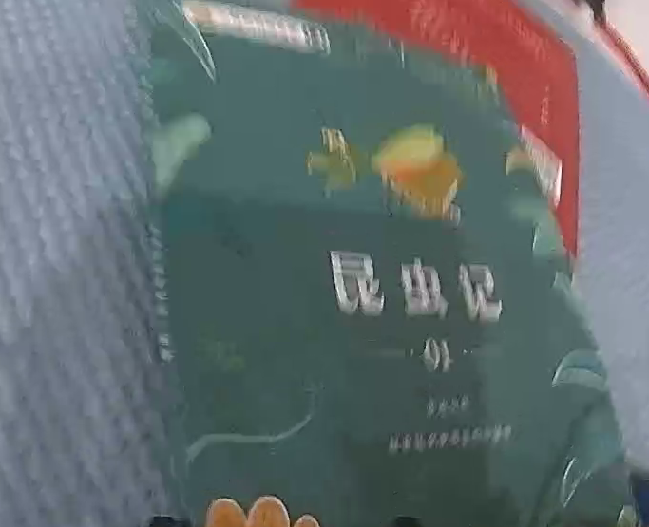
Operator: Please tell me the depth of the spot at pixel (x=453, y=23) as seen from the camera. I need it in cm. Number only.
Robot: 29.9
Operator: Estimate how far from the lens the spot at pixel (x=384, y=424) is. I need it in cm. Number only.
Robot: 14.5
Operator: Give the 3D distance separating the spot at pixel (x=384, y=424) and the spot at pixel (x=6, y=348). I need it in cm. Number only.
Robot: 9.5
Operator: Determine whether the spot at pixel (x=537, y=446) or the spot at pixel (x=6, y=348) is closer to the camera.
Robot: spot at pixel (x=6, y=348)
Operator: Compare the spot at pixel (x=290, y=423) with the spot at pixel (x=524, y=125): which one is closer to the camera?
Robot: spot at pixel (x=290, y=423)
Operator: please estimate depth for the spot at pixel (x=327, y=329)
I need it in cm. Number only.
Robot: 15.0
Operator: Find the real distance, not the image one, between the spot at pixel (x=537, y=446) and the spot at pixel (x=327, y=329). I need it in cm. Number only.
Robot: 8.0
